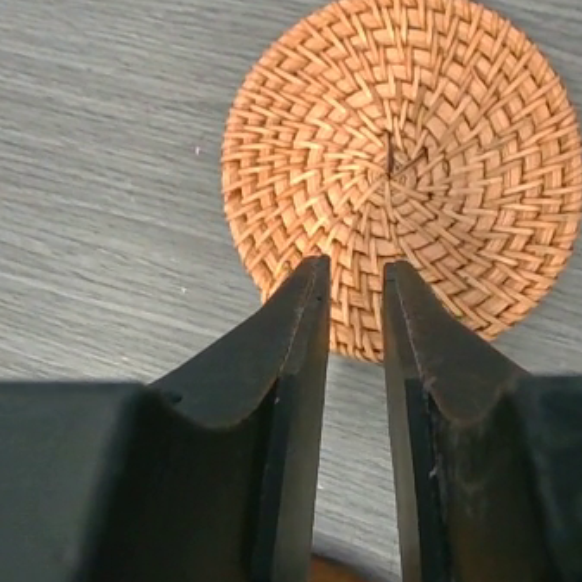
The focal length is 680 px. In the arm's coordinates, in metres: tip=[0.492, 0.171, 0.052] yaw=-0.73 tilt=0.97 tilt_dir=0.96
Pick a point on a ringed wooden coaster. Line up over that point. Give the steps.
Ringed wooden coaster: at (401, 126)
Going straight down, the gripper lands at: (375, 268)
Error right in the image ≈ 0.008 m
Error up in the image ≈ 0.036 m
Image right, in the arm's axes = (cos(yaw), sin(yaw)) = (cos(-0.73), sin(-0.73)) = (0.745, -0.667)
Image up, in the arm's axes = (-sin(yaw), cos(yaw)) = (0.667, 0.745)
Move = error right × image right + error up × image up = 0.008 × (0.745, -0.667) + 0.036 × (0.667, 0.745) = (0.030, 0.021) m
Target = tip + move = (0.492, 0.171) + (0.030, 0.021) = (0.522, 0.192) m
Length of the move = √(0.030² + 0.021²) = 0.037 m
Lined up already (within 0.02 m)? 0.037 ≥ 0.02, so no
